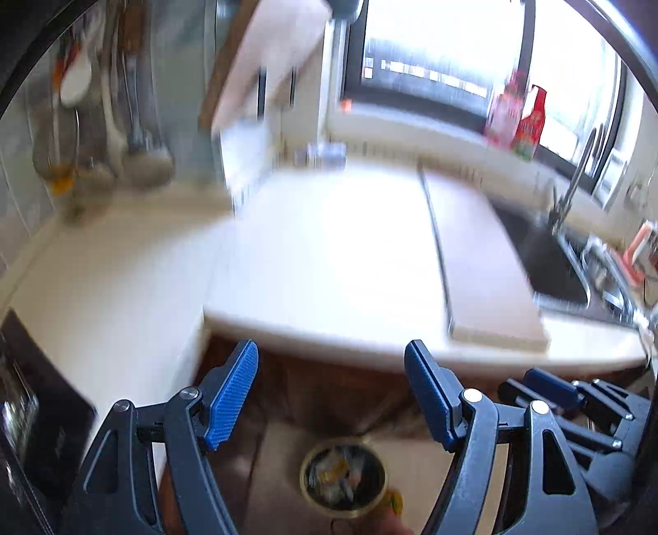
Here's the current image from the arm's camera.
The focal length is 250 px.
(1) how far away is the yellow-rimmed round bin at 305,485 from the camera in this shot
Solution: roughly 20 in
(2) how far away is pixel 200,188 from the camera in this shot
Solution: roughly 14 in
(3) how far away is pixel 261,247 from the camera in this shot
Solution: roughly 13 in
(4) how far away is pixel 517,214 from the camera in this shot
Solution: roughly 21 in
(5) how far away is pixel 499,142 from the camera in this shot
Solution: roughly 21 in
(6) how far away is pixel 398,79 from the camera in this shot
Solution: roughly 23 in
